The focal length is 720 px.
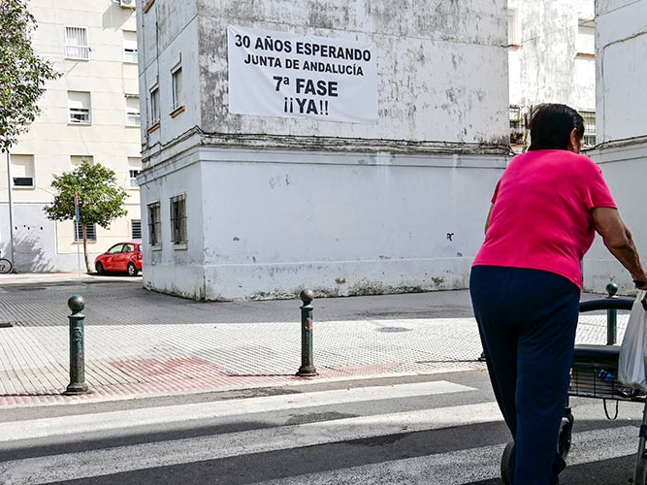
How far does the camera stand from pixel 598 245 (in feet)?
57.4

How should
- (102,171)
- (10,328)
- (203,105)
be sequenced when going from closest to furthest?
(10,328) → (203,105) → (102,171)

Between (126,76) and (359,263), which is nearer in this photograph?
(359,263)

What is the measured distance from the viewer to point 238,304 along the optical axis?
15594mm

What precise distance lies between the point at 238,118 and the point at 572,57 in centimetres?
1722

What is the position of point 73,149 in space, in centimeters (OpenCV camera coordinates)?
(-1195, -442, 3452)

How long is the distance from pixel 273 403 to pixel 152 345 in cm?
437

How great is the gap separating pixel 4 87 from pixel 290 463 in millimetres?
9486

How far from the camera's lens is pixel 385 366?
8.49 m

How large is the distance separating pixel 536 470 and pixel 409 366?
17.9 ft

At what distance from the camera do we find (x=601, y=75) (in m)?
17.5

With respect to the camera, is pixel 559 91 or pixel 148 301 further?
pixel 559 91

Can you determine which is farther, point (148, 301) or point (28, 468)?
point (148, 301)

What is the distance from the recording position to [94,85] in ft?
114

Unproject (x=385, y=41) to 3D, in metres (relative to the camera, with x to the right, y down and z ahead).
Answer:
(1.55, -5.02, 17.88)

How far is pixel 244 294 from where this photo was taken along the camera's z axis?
16.1 meters

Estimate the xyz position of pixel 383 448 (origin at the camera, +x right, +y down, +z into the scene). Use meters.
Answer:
(0.41, 1.41, 4.90)

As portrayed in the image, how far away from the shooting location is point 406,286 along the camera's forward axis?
17.9 metres

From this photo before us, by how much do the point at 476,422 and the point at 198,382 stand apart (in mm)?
3357

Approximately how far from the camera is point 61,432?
5.68 metres

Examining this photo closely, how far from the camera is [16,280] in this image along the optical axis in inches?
1098

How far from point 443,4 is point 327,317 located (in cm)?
975

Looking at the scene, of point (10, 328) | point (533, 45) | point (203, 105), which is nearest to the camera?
point (10, 328)
